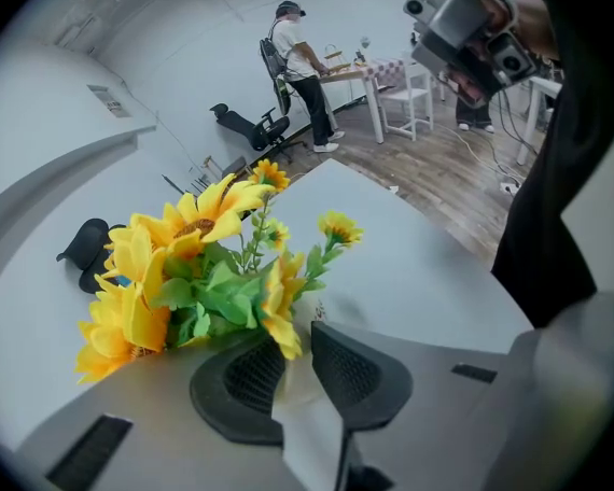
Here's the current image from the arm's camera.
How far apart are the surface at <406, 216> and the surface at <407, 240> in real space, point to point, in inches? 1.3
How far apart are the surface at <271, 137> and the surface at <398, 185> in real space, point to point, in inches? 64.4
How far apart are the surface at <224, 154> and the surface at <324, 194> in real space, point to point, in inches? 100.1
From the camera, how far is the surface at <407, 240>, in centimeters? 16.9
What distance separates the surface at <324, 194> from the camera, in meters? 0.261
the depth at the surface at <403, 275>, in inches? 6.1
